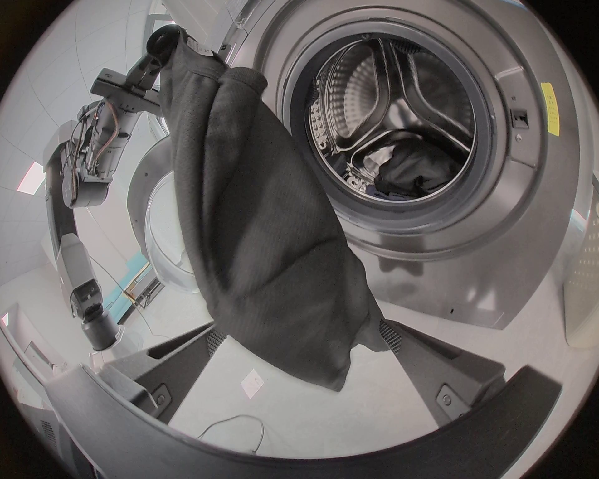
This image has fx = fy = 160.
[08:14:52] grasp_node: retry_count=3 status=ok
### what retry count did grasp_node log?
It logged a retry count of 3.

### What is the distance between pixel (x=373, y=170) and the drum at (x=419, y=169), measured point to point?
About 28.6 centimetres.

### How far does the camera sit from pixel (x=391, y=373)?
About 29.6 centimetres.

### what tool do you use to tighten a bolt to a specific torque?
A torque wrench

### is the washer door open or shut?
The washer door is open.

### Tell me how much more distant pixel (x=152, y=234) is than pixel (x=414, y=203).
About 4.5 centimetres.

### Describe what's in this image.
A robot arm and a gripper are near a grey front-loading washing machine, with a dark grey piece of fabric hanging in front of it and some laundry inside the drum.

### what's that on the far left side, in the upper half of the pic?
It's a robot arm.

